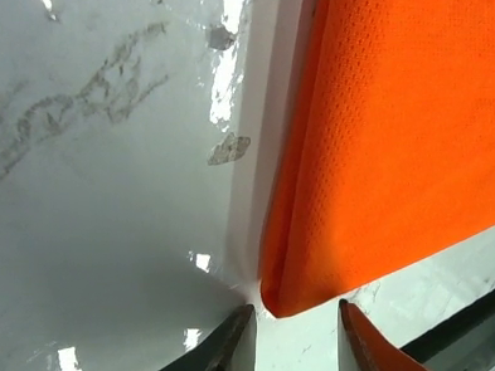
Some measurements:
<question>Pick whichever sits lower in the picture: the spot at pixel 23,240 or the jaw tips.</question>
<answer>In the picture, the jaw tips appear lower than the spot at pixel 23,240.</answer>
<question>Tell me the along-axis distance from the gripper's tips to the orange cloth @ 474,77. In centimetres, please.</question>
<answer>Still 4.4 cm.</answer>
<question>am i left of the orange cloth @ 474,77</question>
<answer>yes</answer>
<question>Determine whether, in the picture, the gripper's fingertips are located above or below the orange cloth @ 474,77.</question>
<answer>In the picture, the gripper's fingertips are below the orange cloth @ 474,77.</answer>
